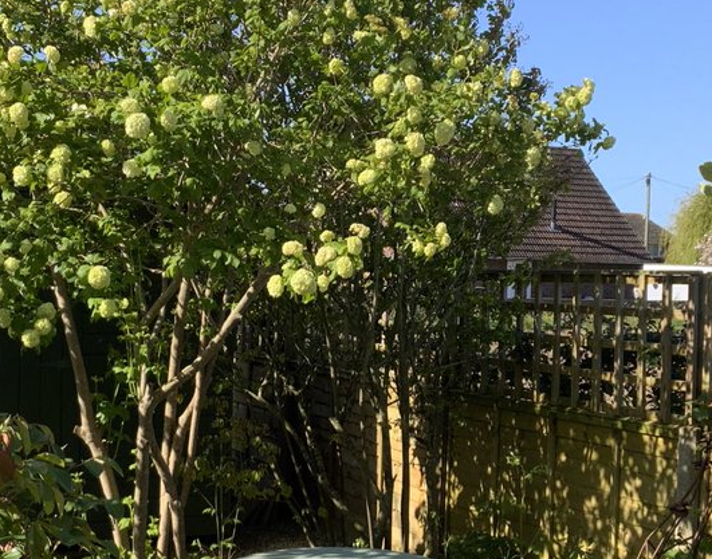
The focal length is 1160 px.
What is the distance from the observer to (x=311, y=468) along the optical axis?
21.8 feet

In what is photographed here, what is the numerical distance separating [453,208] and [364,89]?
1105 mm

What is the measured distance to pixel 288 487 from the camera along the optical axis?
6.60m

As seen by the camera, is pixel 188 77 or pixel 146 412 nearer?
pixel 188 77

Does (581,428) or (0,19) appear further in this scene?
(581,428)

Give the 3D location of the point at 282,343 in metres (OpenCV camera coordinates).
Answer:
(-0.42, 0.36, 6.49)

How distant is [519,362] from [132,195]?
2.68 meters

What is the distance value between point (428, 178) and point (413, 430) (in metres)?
2.32

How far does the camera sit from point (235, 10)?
14.9ft

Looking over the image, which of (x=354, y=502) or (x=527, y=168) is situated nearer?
(x=527, y=168)

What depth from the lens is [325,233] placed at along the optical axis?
4296 mm

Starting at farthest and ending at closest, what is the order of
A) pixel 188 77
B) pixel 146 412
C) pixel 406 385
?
pixel 406 385
pixel 146 412
pixel 188 77

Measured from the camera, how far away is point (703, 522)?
4.99m

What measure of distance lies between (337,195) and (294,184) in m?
0.38

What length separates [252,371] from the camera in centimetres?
695

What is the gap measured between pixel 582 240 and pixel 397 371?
13.5 meters

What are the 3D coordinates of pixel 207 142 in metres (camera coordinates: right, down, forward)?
(-0.53, -0.48, 4.15)

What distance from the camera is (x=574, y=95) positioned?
533cm

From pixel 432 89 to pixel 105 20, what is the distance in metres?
1.33

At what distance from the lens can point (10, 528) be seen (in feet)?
7.69

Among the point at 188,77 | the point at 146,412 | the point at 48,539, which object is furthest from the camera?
the point at 146,412

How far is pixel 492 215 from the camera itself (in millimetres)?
5699

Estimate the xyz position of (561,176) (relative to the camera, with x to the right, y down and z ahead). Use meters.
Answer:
(1.11, -0.56, 6.44)
